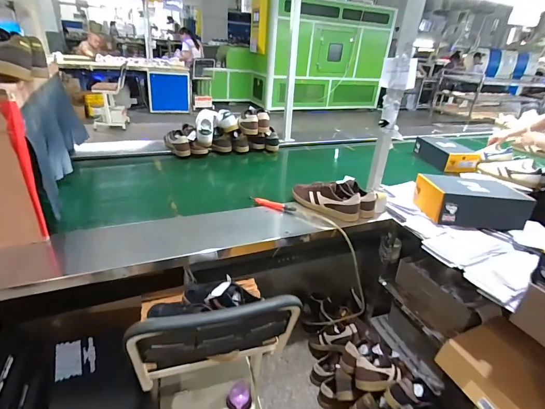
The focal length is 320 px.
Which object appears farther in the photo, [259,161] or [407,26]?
[259,161]

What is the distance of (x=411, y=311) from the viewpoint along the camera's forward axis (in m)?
1.355

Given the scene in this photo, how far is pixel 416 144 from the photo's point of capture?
6.914 feet

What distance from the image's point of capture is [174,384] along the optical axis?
1.112m

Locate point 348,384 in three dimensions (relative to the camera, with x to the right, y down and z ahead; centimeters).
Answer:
(29.0, 68.6, 123.4)

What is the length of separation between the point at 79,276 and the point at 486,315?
129.1 centimetres

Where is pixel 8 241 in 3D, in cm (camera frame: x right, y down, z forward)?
(-75.0, 10.5, 91.7)

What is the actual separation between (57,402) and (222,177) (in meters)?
1.300

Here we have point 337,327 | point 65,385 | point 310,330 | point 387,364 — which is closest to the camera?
point 65,385

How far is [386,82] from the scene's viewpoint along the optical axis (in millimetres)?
1178

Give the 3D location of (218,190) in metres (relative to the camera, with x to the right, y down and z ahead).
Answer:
(-0.321, -0.085, 1.932)

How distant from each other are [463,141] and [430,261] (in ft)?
4.673

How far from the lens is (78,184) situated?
5.061 feet

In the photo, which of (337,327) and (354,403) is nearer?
(354,403)

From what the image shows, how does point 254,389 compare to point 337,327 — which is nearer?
point 254,389

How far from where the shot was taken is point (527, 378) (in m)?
0.984

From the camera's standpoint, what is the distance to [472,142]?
2.354 m

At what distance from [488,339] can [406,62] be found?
0.987 meters

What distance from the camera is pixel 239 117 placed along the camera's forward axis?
181.2 centimetres

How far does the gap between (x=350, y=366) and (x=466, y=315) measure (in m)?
0.463

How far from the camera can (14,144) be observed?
32.99 inches

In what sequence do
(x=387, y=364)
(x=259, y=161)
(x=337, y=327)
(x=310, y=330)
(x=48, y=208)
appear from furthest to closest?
(x=259, y=161) → (x=310, y=330) → (x=337, y=327) → (x=387, y=364) → (x=48, y=208)

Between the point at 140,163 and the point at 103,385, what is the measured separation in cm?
105.7
